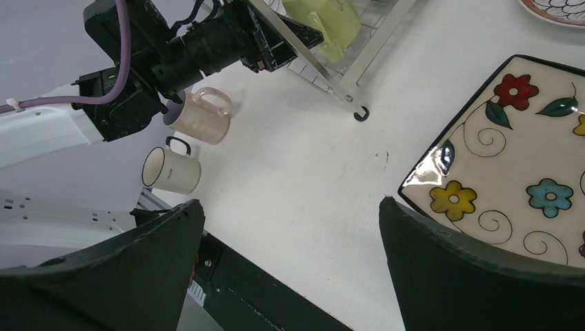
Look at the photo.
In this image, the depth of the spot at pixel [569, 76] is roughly 12.0 in.
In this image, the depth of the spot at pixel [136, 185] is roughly 32.6 in.
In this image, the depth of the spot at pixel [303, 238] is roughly 18.3 in.
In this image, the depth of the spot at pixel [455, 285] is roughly 3.1 in.
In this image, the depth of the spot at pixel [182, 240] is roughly 4.7 in.
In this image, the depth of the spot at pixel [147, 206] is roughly 31.5 in.
